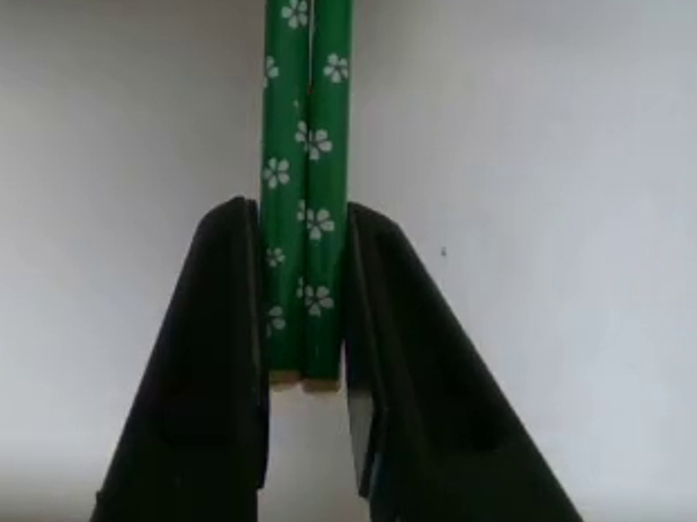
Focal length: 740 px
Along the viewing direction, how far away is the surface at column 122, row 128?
16.6 cm or so.

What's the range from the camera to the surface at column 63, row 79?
Maybe 16.0 cm.

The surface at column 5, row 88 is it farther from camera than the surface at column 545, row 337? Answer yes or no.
no

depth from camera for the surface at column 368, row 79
It's roughly 16.0 cm from the lens.

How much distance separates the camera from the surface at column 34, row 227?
Approximately 17.4 cm.

